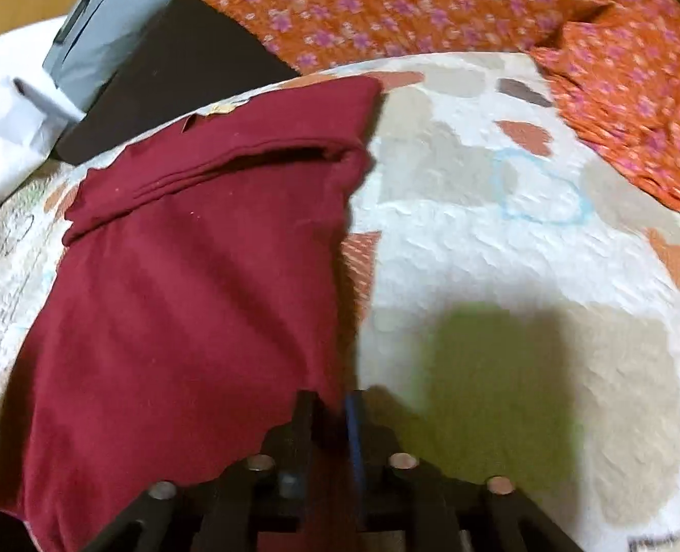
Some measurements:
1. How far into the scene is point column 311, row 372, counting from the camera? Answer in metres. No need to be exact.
0.13 metres
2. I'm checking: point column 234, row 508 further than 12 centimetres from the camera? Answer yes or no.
no
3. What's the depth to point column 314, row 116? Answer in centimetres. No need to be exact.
25 centimetres
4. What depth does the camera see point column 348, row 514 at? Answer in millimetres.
96 millimetres
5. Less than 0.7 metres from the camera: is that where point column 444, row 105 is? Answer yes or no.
yes
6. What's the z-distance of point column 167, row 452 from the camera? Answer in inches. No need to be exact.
5 inches
